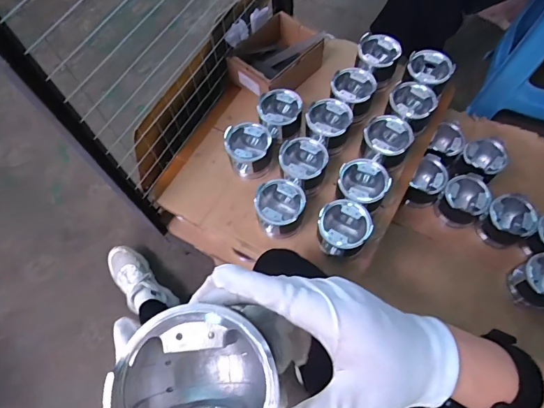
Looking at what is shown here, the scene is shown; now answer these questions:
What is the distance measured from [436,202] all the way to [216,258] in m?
0.537

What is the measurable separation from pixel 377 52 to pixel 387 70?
79 mm

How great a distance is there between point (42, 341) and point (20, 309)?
12.1cm

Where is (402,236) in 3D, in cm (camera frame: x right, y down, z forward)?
(30.7, 7.7, 93.5)

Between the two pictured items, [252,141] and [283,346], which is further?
[252,141]

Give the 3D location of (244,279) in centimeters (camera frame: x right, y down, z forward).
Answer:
(-1.8, 4.8, 24.9)

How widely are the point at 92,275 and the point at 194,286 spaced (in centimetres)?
31.0

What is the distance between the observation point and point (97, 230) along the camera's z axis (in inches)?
46.50

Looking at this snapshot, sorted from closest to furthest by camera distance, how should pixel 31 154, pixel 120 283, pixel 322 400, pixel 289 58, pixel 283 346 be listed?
pixel 322 400 < pixel 283 346 < pixel 289 58 < pixel 120 283 < pixel 31 154

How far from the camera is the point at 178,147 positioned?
3.084 feet

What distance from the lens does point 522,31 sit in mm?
1111

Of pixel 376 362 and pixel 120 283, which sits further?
pixel 120 283

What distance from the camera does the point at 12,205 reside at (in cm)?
123.0

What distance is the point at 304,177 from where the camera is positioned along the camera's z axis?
798 mm

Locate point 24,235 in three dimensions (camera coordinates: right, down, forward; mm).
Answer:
(-773, 97, 1207)

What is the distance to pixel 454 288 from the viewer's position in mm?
877

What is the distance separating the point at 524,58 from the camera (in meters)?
1.065

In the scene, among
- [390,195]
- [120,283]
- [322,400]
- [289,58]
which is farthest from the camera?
[120,283]

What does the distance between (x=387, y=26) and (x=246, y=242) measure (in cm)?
75.0

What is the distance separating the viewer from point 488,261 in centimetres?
91.2

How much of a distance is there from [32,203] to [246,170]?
0.809 metres

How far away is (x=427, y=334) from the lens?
26.7cm

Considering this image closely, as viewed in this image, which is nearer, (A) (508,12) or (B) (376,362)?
(B) (376,362)
